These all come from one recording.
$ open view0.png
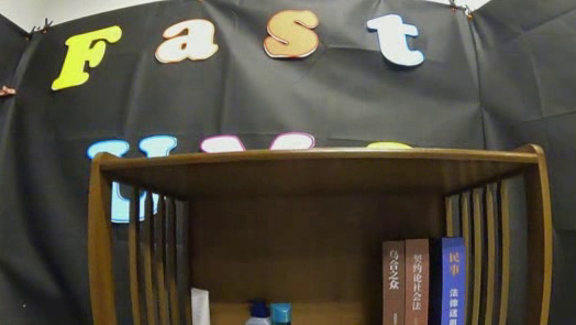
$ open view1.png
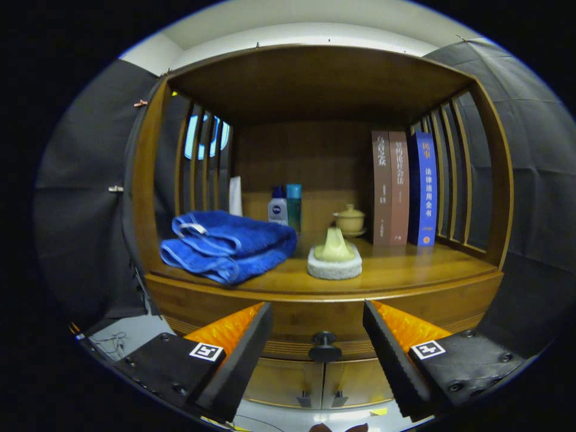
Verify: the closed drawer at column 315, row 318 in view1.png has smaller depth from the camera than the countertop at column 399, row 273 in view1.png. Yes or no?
Yes.

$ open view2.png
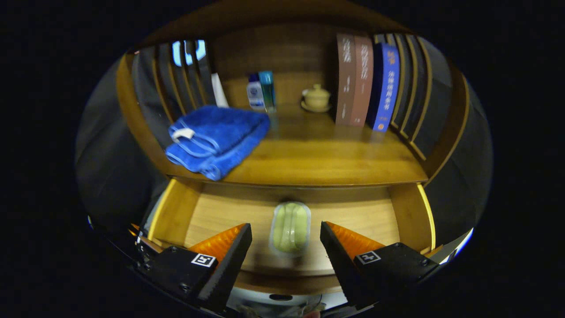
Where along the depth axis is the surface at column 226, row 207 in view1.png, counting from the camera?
1.6 feet.

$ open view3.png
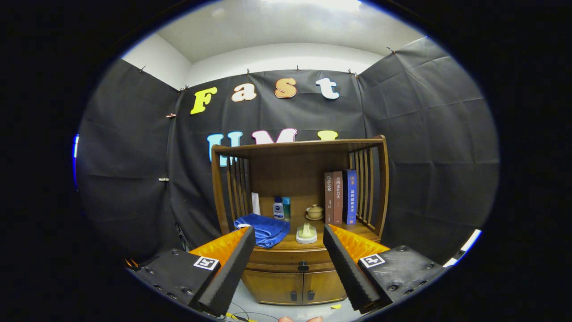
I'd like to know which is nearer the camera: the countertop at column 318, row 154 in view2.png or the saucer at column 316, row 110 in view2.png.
The countertop.

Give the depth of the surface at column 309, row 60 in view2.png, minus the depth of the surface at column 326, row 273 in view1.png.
0.3 feet.

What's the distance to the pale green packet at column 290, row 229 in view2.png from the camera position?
0.8 feet.

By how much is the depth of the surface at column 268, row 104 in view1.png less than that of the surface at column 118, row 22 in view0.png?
2.9 feet.

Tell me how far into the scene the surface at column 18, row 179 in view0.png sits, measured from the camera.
3.4 feet.

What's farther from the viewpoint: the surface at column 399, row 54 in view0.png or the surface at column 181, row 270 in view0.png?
The surface at column 399, row 54 in view0.png.

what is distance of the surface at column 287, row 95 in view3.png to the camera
3.7 feet.

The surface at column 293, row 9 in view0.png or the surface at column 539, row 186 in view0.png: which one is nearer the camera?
The surface at column 539, row 186 in view0.png.

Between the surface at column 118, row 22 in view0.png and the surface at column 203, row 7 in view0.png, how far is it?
1.2 feet.

